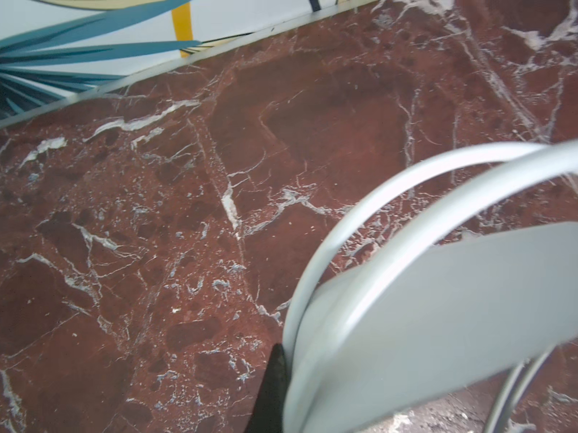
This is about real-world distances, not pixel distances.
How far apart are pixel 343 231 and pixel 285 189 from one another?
0.161 metres

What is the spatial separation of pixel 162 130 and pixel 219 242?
0.131 m

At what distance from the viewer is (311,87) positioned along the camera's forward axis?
0.834 feet

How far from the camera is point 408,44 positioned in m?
0.253

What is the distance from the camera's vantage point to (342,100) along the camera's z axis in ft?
0.818

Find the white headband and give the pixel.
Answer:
[470,299]

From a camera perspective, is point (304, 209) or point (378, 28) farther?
point (378, 28)

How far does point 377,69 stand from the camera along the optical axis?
25.1 cm

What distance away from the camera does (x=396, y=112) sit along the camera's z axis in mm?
243

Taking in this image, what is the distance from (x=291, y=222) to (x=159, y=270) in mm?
137

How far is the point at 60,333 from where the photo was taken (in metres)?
0.237

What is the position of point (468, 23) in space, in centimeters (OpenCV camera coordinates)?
(18.7, -18.8, 25.1)

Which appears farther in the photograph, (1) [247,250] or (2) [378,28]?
(2) [378,28]

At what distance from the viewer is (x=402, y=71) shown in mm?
249

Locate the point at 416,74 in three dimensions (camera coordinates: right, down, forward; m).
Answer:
(0.131, -0.136, 0.247)

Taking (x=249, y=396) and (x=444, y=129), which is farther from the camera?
(x=444, y=129)

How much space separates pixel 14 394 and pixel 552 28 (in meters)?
0.626

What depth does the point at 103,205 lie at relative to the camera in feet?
0.829
